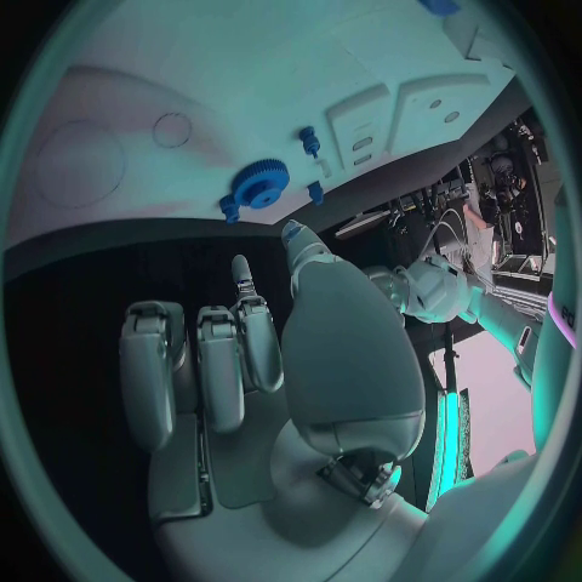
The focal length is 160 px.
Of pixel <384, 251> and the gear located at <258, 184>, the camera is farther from pixel <384, 251>.
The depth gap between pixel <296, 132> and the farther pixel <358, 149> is 32 mm.
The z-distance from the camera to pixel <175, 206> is 127 mm.
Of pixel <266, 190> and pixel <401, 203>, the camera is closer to pixel <266, 190>.
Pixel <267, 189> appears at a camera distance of 145 mm.
